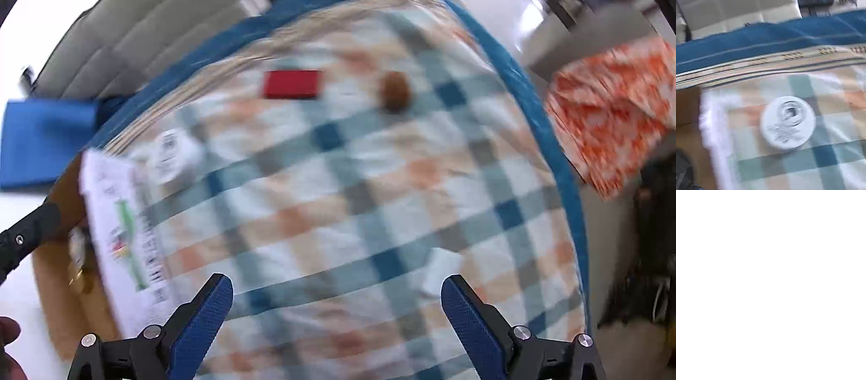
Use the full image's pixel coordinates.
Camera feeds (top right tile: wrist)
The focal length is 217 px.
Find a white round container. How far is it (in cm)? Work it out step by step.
Location: (788, 122)
Endpoints: (759, 123), (815, 123)
Apparent span = 815 - 759 = 56 px
Physical span: about 7.0 cm
Depth = focal length * physical span / apparent span = 217 * 7.0 / 56 = 27.1 cm
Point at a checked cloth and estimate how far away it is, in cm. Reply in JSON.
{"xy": [846, 184], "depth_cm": 28.8}
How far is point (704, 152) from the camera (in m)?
0.284
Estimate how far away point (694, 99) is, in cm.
21.9
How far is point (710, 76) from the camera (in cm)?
30.5
